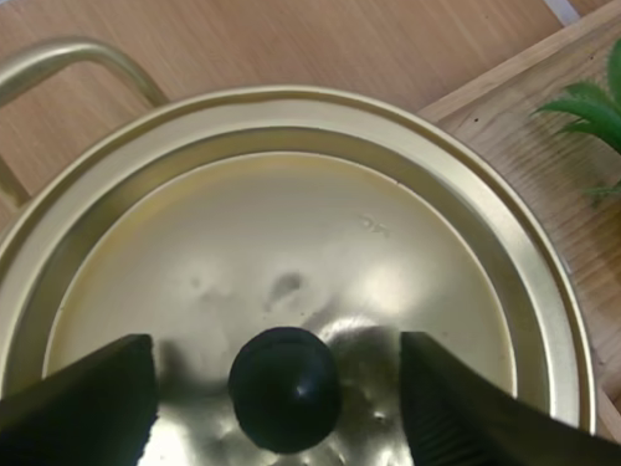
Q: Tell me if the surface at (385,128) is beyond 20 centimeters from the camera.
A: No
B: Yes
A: A: No
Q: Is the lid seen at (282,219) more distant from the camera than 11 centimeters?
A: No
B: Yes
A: B: Yes
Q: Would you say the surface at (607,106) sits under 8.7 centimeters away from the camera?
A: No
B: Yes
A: A: No
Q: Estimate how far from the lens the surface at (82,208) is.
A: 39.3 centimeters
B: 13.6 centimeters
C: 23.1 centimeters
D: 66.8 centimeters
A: B: 13.6 centimeters
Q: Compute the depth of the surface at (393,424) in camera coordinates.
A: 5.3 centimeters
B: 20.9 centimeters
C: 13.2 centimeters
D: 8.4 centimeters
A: C: 13.2 centimeters
